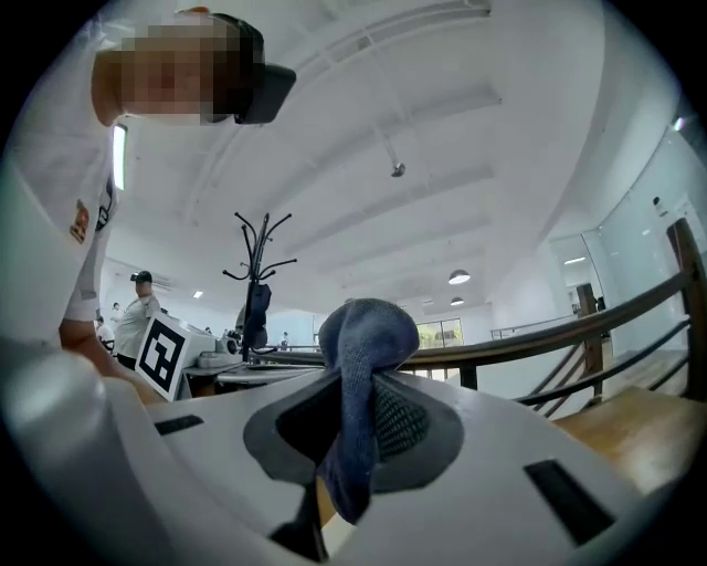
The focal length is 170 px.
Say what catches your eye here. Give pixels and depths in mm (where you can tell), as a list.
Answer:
- coat stand (257,276)
- person (135,315)
- dark railing (573,332)
- dark blue cloth (360,354): 100 mm

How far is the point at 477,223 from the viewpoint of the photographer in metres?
3.95

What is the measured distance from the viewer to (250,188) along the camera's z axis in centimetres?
285.4

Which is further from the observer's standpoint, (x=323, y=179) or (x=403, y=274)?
(x=403, y=274)

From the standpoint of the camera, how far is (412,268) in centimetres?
586.6

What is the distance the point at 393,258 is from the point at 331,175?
329.2 centimetres

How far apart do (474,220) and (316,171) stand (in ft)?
13.77

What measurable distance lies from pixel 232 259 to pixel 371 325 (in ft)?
19.94

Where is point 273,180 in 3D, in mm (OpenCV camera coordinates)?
(-1658, -2123, 2842)

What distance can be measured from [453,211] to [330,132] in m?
3.36

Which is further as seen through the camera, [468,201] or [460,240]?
[460,240]

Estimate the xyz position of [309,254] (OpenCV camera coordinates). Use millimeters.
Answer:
(-1462, -994, 5177)

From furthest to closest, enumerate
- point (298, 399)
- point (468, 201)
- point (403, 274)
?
point (403, 274) → point (468, 201) → point (298, 399)

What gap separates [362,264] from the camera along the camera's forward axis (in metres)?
5.73

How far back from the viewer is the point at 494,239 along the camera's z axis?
416.0 centimetres

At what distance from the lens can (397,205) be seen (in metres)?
3.66

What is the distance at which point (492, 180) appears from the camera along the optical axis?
2795 mm

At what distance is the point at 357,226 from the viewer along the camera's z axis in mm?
4219
